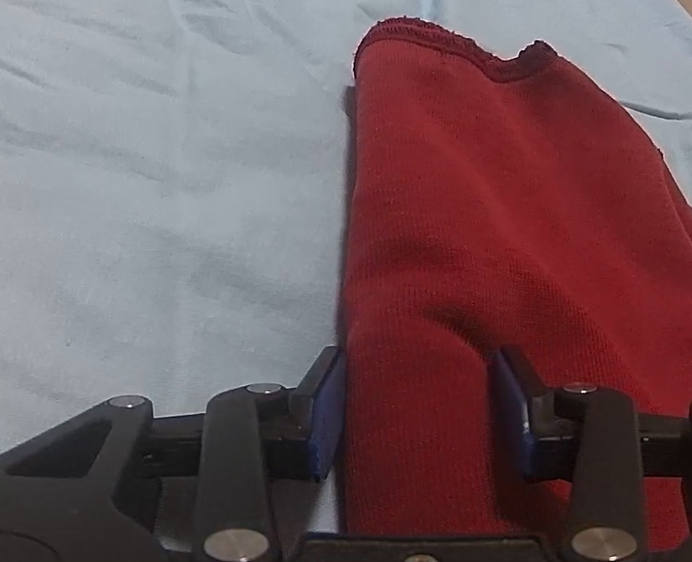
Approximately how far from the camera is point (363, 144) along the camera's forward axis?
0.651 feet

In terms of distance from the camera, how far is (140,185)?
17.3 cm

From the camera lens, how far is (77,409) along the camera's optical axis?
128 millimetres

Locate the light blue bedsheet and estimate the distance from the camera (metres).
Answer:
(38,55), 0.183 metres

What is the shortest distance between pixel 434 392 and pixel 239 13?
0.625 ft

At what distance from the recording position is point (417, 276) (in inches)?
5.85

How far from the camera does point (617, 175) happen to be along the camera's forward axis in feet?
0.653

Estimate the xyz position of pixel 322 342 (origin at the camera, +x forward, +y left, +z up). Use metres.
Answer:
(0.167, 0.006, -0.016)

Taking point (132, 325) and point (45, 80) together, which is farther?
point (45, 80)

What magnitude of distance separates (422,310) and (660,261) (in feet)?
0.327

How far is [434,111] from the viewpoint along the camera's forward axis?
0.621 feet

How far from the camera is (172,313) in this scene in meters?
0.153

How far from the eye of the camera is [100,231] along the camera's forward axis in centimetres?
15.7

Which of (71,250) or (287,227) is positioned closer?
(71,250)

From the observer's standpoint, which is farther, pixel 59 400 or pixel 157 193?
pixel 157 193

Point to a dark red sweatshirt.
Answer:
(524, 223)

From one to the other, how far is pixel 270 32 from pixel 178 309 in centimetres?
14.6

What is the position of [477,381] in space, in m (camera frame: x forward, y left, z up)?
(0.134, -0.028, -0.022)

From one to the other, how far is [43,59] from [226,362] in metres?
0.121
